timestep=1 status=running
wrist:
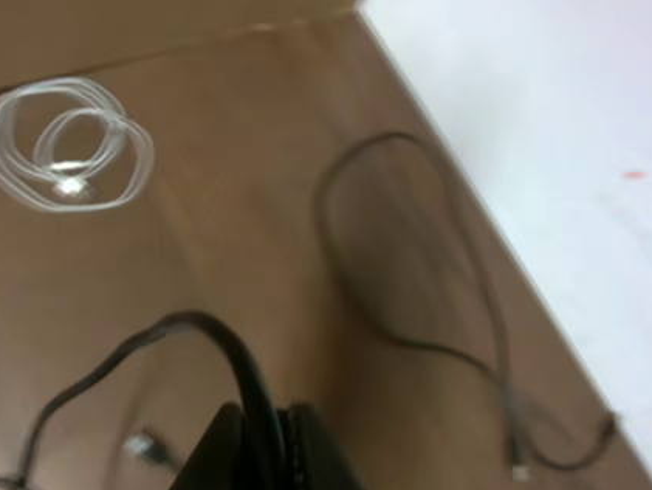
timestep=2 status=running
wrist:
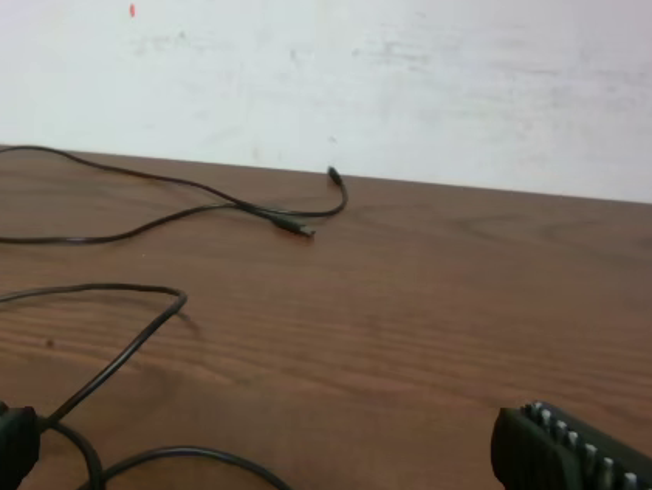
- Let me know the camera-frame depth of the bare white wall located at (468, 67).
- 55.7 centimeters
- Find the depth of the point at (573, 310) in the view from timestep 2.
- 43.6 centimeters
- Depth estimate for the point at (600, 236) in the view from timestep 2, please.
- 55.9 centimeters
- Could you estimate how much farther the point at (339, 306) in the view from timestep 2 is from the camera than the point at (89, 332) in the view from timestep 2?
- 6.5 centimeters
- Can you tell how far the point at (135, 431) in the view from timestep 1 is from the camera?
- 39.9 centimeters
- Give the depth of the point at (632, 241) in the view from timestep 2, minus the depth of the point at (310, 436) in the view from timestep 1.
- 48.1 centimeters
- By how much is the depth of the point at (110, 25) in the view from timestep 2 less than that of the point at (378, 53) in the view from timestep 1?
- 13.3 centimeters
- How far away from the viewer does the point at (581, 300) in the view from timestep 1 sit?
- 58.3 centimeters
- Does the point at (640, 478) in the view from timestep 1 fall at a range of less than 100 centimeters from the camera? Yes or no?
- yes
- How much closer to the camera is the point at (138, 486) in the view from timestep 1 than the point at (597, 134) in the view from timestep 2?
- 20.8 centimeters
